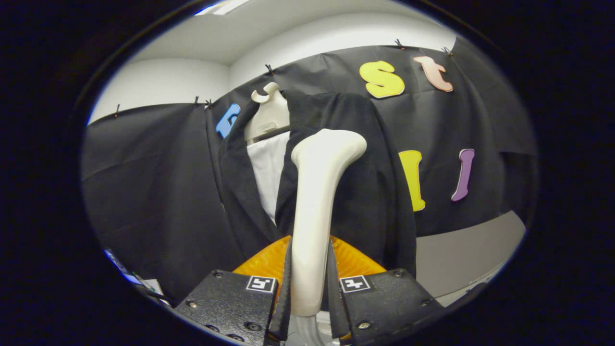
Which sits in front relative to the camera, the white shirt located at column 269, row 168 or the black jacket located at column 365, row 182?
black jacket
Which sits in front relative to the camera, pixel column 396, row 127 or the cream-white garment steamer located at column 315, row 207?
cream-white garment steamer located at column 315, row 207
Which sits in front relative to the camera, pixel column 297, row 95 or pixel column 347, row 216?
pixel column 347, row 216
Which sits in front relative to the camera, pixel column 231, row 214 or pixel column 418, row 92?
pixel column 231, row 214
